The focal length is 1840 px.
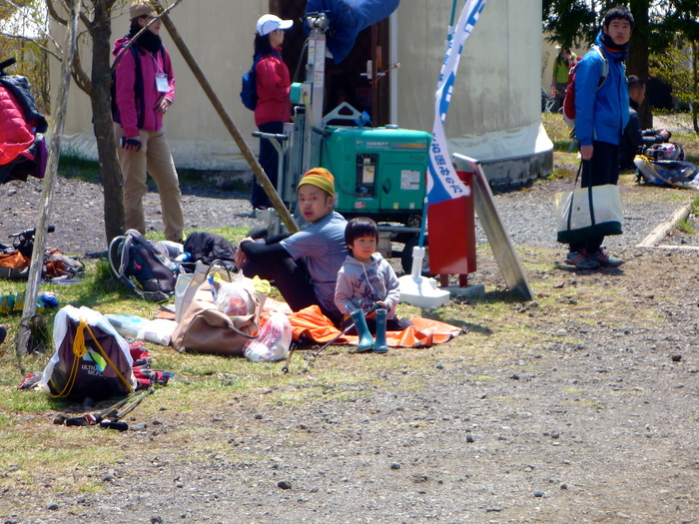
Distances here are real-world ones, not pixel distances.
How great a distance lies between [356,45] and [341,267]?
1222cm

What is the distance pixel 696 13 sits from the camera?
32.3 metres

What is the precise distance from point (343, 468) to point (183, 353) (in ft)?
11.6

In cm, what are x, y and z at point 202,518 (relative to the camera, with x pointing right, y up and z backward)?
(-51, -89, -634)

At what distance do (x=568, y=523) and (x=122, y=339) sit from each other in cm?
335

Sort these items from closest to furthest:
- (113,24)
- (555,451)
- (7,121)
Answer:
(555,451), (7,121), (113,24)

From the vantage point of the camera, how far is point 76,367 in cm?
861

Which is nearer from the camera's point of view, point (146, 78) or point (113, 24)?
point (146, 78)

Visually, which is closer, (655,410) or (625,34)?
(655,410)

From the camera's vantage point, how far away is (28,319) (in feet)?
33.9

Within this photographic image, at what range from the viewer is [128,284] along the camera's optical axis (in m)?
13.1

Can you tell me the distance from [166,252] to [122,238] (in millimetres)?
895

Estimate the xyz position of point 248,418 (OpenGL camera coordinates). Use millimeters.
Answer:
(-465, -719, -8430)

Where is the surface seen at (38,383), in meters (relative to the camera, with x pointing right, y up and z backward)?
(-1.56, -0.61, -9.20)

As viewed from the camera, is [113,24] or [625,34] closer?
[625,34]

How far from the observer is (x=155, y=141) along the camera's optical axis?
1616 cm

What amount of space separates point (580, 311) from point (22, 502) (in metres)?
6.96

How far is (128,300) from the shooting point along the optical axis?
13000mm

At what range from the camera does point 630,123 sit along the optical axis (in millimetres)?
16594

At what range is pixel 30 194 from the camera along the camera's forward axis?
22703 millimetres

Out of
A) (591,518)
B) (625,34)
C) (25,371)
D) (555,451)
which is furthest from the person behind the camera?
(625,34)

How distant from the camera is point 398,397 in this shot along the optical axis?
902cm

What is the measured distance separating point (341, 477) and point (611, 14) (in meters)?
8.90
